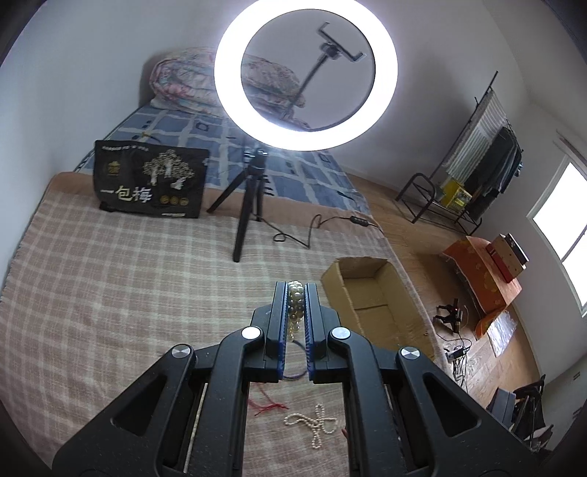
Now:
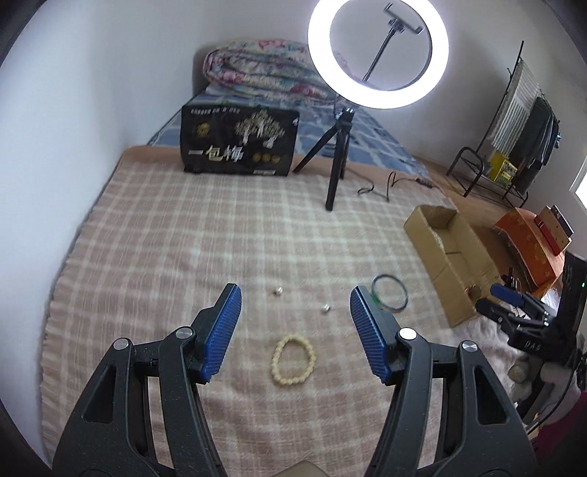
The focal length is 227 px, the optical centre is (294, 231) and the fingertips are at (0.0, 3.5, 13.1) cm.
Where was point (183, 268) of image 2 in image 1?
[86, 322]
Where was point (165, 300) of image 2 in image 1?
[73, 353]
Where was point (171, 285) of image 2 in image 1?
[76, 338]
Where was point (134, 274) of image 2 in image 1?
[48, 322]
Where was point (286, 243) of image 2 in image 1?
[181, 302]
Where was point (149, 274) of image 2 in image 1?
[59, 324]
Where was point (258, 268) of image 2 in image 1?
[150, 329]
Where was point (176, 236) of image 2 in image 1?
[82, 286]
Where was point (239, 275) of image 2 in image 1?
[133, 334]
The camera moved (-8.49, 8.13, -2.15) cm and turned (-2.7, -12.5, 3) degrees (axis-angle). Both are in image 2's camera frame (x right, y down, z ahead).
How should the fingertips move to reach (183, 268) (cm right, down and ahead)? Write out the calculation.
Same point in image 1: (86, 322)
Lens distortion: too large to triangulate
Depth: about 28.6 cm
Right of the camera: about -15.4 cm
Down from the camera: about 5.0 cm
Offset = (right, down, depth) - fingertips = (-15.4, 5.0, 28.6) - (0.0, 3.5, 13.1) = (-15.4, 1.5, 15.5) cm
Between the fingers? no
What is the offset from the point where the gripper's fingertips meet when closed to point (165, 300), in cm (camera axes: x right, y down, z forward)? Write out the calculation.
Same point in image 1: (73, 353)
Lens distortion: too large to triangulate
Depth: about 24.7 cm
Right of the camera: about -16.5 cm
Down from the camera: about 8.8 cm
Offset = (right, down, depth) - fingertips = (-16.5, 8.8, 24.7) - (0.0, 3.5, 13.1) = (-16.5, 5.3, 11.6) cm
Between the fingers? no
